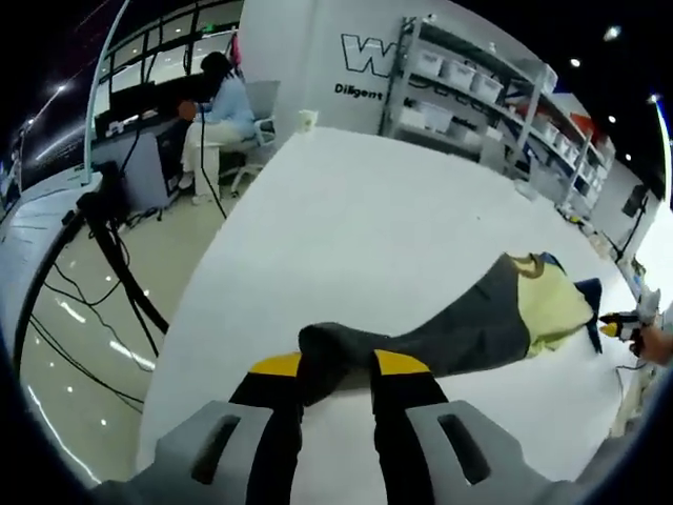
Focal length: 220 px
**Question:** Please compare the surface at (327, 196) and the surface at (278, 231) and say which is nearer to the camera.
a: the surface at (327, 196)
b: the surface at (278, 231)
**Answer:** b

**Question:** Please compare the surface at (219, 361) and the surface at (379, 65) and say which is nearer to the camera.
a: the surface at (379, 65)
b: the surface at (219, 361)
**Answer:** b

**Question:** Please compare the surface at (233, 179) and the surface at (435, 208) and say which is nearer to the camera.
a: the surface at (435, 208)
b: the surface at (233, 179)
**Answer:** a

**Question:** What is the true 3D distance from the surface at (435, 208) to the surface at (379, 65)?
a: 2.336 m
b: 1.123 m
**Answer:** a

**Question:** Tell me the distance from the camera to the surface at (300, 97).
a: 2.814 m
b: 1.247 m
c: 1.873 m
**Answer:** c

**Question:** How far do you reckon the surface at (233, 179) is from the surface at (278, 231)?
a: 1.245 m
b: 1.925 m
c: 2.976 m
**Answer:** b

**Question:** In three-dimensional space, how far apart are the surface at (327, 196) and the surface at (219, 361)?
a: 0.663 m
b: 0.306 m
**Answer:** b

